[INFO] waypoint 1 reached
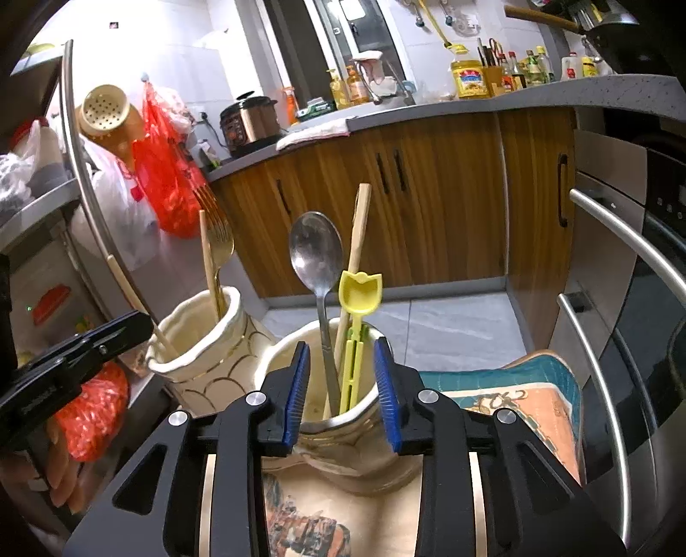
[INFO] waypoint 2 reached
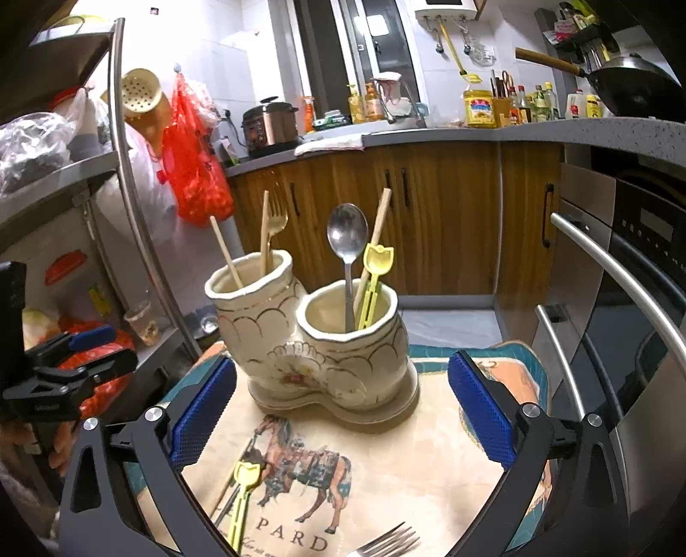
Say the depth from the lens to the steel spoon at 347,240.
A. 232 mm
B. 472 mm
A
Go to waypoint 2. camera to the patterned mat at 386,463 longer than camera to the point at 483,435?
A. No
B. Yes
B
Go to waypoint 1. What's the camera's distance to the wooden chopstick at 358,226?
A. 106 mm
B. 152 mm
B
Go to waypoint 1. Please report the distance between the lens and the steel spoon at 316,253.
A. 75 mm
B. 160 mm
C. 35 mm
B
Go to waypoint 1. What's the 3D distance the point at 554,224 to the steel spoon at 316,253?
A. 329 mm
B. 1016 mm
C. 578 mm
C
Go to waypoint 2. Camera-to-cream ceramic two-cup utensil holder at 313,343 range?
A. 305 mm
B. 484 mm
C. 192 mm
C
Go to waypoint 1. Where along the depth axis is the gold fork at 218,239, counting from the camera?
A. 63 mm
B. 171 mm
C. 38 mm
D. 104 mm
B
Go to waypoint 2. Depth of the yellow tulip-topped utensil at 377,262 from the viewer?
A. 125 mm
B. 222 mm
B
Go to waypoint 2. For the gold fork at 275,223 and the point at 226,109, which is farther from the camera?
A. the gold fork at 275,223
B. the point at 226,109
B
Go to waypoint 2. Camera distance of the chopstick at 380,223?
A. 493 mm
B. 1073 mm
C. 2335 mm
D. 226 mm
D
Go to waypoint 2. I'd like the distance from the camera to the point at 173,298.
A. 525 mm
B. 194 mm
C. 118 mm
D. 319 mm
A
